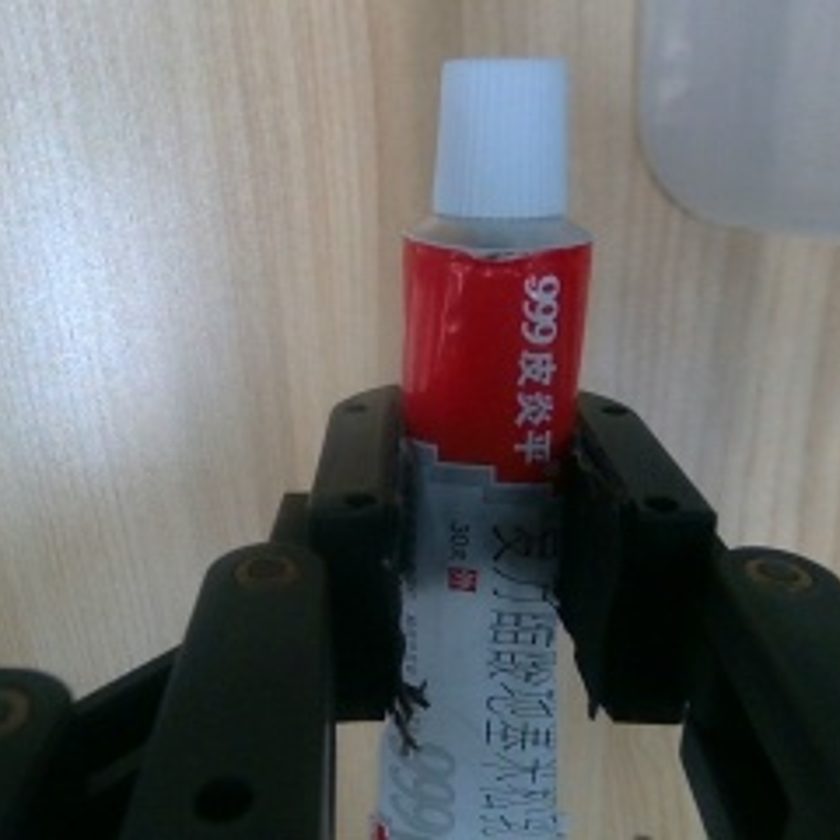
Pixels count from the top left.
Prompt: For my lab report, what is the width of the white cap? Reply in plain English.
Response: Something like 1.4 centimeters.

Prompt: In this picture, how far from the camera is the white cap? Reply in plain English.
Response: 8.2 centimeters.

